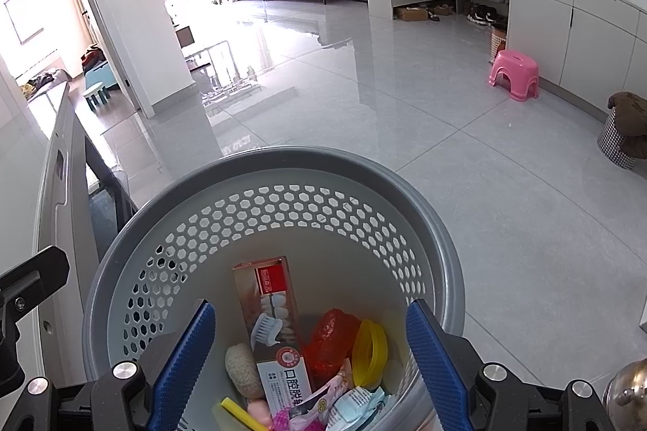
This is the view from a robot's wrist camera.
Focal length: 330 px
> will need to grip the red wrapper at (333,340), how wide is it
1.9 inches
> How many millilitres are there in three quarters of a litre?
750 millilitres
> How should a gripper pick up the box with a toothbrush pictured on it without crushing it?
Grip its sides gently and lift straight up.
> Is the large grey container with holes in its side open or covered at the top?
It is open at the top, with no lid on it.
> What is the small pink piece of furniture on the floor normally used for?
It is normally used for sitting on or as a low step.
